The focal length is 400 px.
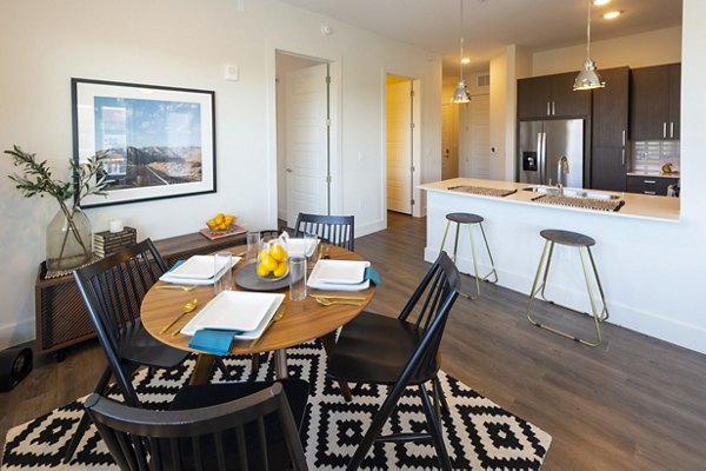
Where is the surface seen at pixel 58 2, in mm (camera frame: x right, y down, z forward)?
(-2000, -1577, 2740)

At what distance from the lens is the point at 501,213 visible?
12.4ft

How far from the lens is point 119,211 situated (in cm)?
319

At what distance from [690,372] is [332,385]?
2.11 m

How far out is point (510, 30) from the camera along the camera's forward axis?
5.38m

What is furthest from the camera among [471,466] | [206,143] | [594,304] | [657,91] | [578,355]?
[657,91]

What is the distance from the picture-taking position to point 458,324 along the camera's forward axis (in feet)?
9.98

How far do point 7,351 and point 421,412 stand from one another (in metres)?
2.34

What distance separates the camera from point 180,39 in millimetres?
3361

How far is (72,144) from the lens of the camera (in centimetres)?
287

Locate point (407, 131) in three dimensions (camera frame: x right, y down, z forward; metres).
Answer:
(0.90, -1.71, 6.62)

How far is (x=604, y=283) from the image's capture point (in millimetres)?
3076

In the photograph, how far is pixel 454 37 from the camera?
221 inches

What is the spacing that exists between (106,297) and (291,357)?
1.11m

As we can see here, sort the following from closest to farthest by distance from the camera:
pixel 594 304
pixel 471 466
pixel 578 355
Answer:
pixel 471 466 → pixel 578 355 → pixel 594 304

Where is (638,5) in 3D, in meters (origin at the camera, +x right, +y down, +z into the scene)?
(3.24, -2.61, 4.59)

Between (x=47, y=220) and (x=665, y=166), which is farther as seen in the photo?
(x=665, y=166)

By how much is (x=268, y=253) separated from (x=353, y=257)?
1.73ft

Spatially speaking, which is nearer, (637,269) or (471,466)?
(471,466)

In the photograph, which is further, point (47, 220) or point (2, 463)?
point (47, 220)

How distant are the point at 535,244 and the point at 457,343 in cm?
135

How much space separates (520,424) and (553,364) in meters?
0.69

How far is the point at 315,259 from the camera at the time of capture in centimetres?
211
